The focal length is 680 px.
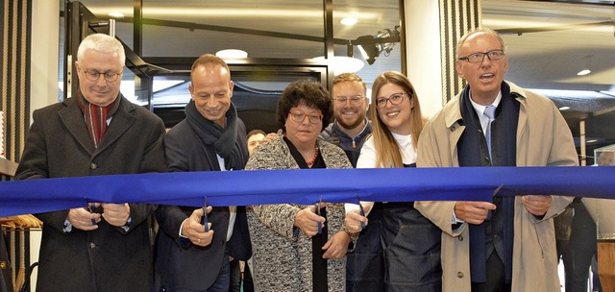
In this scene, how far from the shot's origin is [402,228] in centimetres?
289

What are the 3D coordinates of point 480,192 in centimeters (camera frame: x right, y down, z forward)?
(59, 16, 235)

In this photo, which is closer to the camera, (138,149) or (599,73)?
(138,149)

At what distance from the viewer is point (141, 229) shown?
2.58 metres

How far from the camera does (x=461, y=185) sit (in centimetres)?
224

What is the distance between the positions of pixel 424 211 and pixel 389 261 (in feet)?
1.00

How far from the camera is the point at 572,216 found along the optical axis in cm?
354

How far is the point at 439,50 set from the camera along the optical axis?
6016mm

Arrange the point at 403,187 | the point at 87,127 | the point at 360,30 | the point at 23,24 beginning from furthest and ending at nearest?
the point at 360,30 > the point at 23,24 > the point at 87,127 > the point at 403,187

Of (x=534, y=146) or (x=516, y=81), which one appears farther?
(x=516, y=81)

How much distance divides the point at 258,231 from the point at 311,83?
0.73 metres

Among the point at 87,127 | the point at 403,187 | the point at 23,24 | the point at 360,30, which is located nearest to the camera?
the point at 403,187

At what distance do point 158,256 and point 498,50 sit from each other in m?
1.67

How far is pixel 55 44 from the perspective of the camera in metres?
5.81

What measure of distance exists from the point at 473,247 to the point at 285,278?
2.50 ft

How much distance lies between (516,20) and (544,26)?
0.40 metres

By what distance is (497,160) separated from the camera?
2748mm

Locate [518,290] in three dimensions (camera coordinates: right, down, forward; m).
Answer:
(0.78, 0.53, 2.53)

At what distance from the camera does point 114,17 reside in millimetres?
6406

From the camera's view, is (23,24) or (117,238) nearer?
(117,238)

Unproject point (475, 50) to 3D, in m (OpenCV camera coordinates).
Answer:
(0.71, -0.40, 2.90)

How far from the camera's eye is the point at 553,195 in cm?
243

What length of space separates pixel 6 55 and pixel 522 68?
4.70 metres
